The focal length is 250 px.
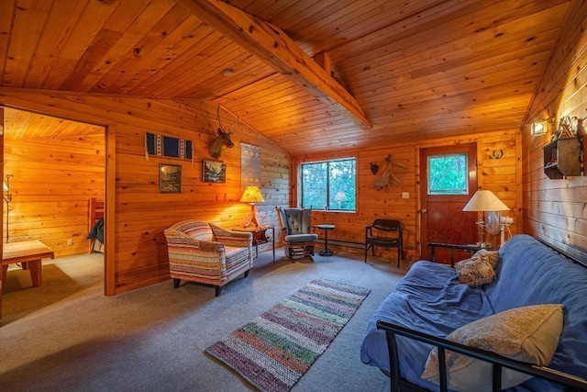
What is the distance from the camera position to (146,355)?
181 centimetres

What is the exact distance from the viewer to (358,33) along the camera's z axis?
2.39 metres

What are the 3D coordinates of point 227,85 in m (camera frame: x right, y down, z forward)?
(-0.89, -1.50, 3.35)

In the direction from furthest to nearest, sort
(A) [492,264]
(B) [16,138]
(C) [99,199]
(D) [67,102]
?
(C) [99,199] > (B) [16,138] > (D) [67,102] > (A) [492,264]

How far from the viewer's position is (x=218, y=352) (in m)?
1.84

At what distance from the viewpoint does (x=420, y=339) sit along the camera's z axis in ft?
3.22

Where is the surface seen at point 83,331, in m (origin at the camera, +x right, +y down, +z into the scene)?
(-1.81, 1.17, 2.12)

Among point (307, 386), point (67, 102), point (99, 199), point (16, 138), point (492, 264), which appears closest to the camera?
point (307, 386)

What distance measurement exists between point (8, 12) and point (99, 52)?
58 cm

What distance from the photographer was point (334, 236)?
5289 mm

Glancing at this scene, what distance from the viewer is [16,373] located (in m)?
1.64

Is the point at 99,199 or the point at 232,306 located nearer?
the point at 232,306

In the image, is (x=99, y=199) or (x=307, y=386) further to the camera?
(x=99, y=199)

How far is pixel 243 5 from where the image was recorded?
1.85 m

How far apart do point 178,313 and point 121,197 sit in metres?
1.55

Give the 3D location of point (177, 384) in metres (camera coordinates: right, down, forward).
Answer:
(-0.73, 1.18, 1.54)

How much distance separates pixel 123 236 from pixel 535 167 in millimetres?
4859

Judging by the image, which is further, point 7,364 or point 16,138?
point 16,138

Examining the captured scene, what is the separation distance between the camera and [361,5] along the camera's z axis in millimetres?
2002

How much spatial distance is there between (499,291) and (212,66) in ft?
10.6

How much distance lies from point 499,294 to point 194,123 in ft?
13.1

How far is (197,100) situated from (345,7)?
2.63 m

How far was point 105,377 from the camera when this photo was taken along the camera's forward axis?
5.23ft
